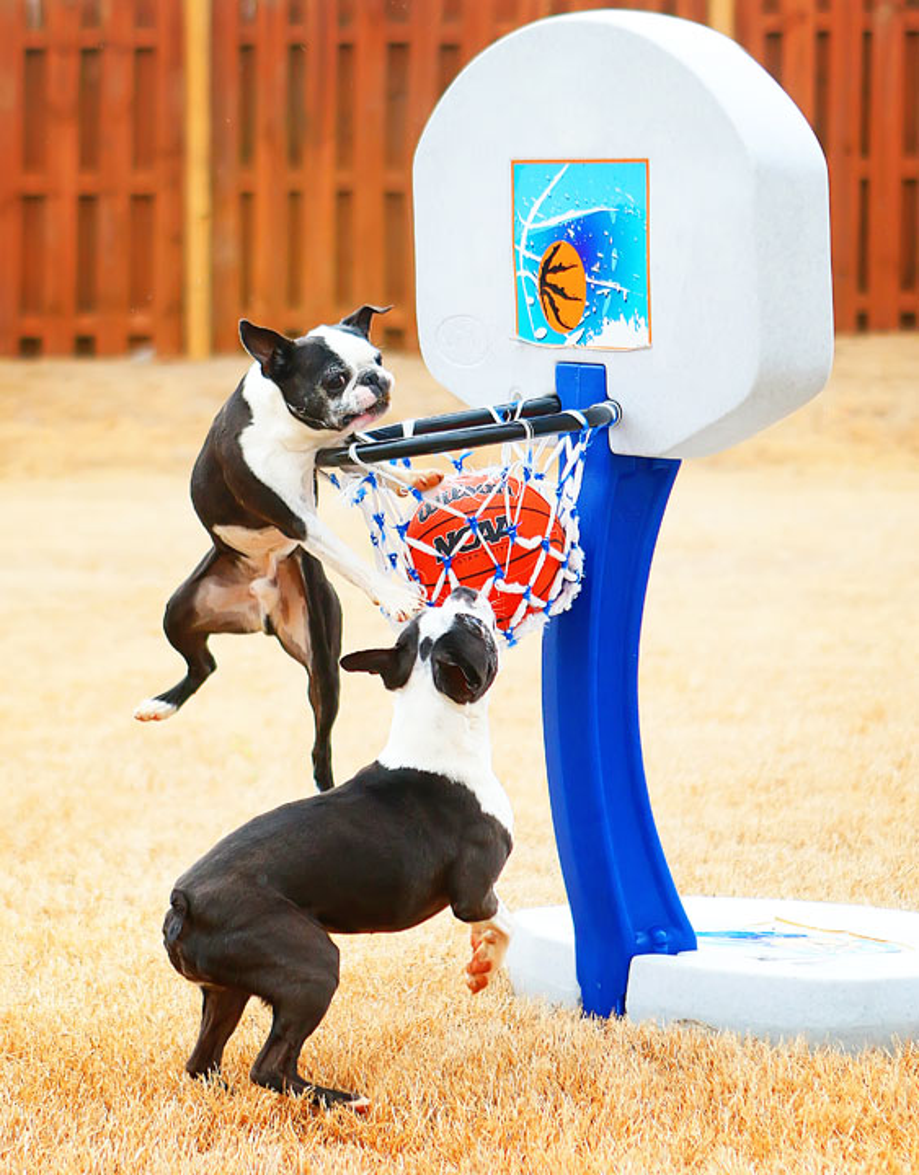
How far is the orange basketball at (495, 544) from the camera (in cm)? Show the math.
Edges: (406, 542), (566, 542)
Actual span ≈ 26.1 cm
Span in the image = 566 - 406 = 160 px
Focal length ≈ 3370 px
Distance from the camera = focal length · actual span / span in the image = 3370 · 26.1 / 160 = 549.7 cm
